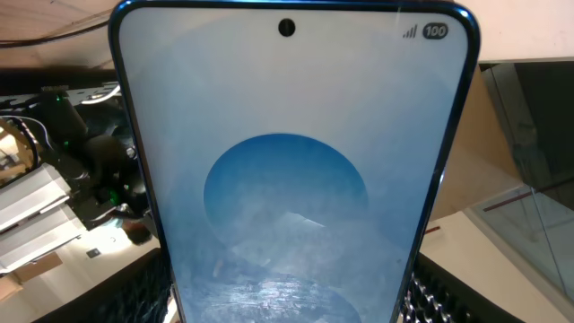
Operator: to point at the phone located at (296, 97) how must the gripper move in left right and up down
No need to be exact.
Robot: Right: 0.00 m, up: 0.06 m
Operator: The phone located at (296, 97) is how far from the camera? No need to be exact.
Robot: 0.07 m
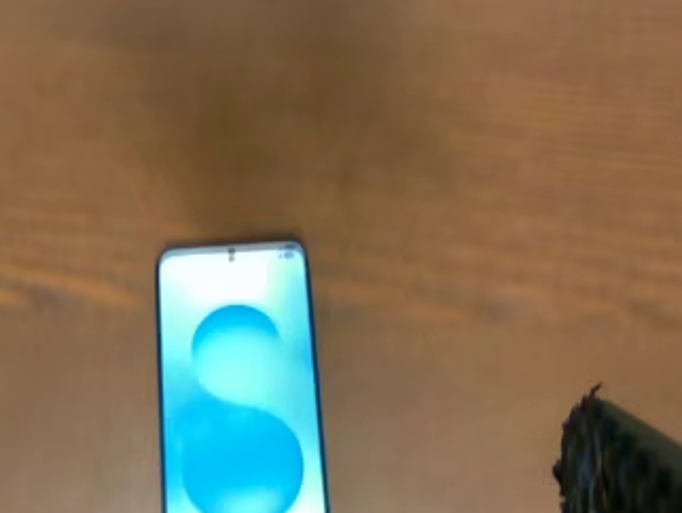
Operator: to point at the phone located at (246, 478) how must the gripper move in left right and up down
No need to be exact.
Robot: Left: 0.01 m, down: 0.19 m
Operator: The phone located at (246, 478) is how far from the camera? No need to be exact.
Robot: 0.32 m
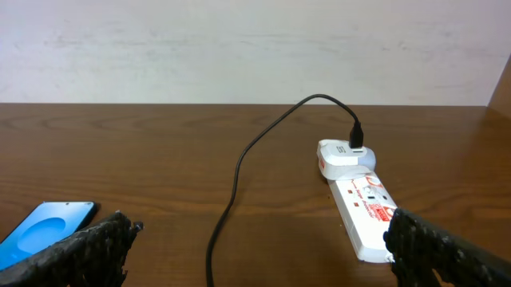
Operator: The phone located at (57, 218) is how far from the camera? No need to be exact.
Robot: 0.31 m
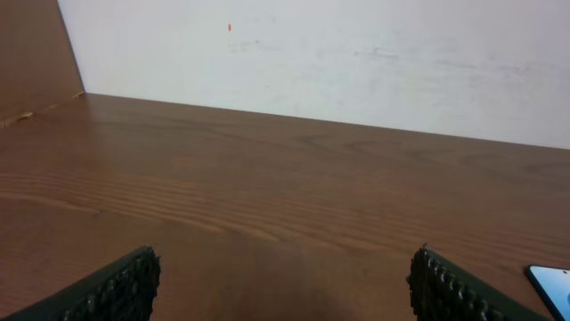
Operator: The phone located at (549, 279) is how far from the camera? No need to be exact.
Robot: 0.29 m
